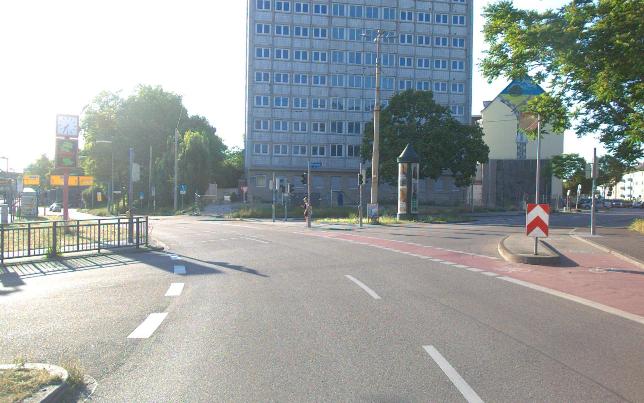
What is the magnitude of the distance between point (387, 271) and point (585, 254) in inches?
236

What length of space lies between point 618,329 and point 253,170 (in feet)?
202

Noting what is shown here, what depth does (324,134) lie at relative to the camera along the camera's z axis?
68160mm

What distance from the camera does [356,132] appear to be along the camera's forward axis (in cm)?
6893

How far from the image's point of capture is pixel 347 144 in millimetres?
68813

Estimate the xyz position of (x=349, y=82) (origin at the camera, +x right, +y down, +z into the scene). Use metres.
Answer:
(3.36, -13.89, 68.77)

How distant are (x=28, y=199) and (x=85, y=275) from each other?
49.9 m

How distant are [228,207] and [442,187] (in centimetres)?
2720

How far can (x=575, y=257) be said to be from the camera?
13.8m

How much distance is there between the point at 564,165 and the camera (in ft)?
214

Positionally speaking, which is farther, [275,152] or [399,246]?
[275,152]

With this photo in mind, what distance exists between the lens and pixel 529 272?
37.8ft

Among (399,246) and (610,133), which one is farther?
(610,133)

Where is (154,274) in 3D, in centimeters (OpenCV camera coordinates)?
(-359, 148, 1209)

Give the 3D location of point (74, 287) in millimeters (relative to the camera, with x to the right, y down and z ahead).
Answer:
(-4564, 1513, 10455)

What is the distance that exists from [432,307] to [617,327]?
8.07ft

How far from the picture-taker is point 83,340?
20.7 ft

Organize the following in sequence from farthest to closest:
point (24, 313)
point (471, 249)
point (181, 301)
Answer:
point (471, 249) → point (181, 301) → point (24, 313)

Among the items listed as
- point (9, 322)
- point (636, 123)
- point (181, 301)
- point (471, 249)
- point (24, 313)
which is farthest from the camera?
point (636, 123)

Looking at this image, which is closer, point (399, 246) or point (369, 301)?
point (369, 301)

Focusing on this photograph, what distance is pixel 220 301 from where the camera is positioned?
347 inches

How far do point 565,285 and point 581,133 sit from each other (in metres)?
30.3

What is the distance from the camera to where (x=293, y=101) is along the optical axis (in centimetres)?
6766
